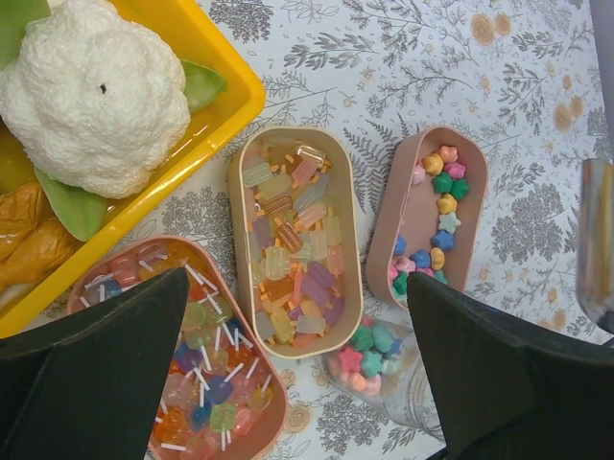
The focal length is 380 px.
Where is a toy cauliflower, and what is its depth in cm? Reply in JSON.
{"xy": [94, 103], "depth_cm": 20.6}
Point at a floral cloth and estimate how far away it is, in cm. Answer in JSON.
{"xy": [369, 71], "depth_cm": 39.0}
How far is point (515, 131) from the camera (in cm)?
48.5
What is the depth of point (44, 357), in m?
0.067
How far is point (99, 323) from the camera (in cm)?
8.9
